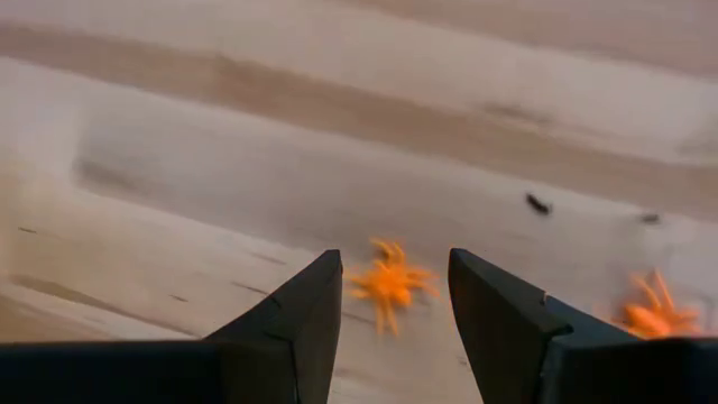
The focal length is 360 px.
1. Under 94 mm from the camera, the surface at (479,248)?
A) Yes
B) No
B
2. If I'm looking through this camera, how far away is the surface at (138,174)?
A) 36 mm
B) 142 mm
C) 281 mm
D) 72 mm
B
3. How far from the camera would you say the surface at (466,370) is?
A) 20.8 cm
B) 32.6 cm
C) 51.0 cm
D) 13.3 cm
D
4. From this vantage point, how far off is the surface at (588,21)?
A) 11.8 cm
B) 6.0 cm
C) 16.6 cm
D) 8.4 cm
A
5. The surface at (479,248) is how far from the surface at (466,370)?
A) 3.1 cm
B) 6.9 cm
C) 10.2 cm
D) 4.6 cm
D
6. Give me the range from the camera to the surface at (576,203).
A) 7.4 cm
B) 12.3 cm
B
